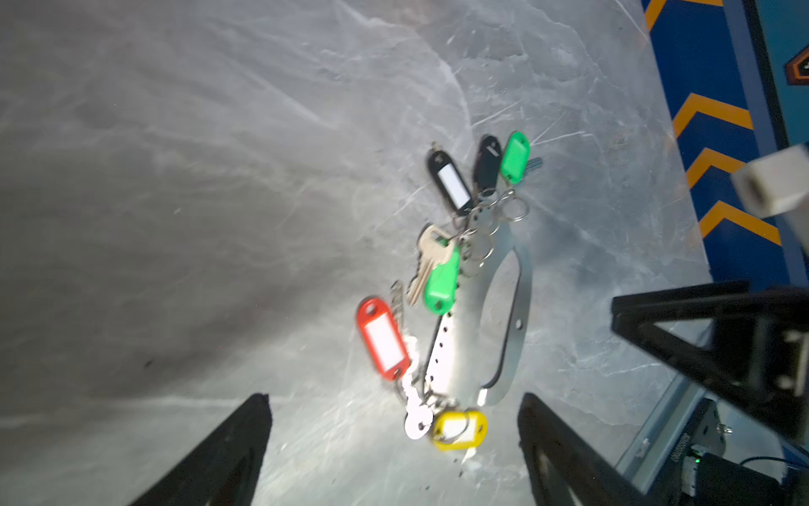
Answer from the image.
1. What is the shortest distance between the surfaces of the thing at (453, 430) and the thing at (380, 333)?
roughly 4 cm
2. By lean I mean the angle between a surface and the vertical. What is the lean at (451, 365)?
roughly 87°
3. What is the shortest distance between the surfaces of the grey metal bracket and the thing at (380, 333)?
roughly 2 cm
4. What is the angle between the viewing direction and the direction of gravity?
roughly 29°
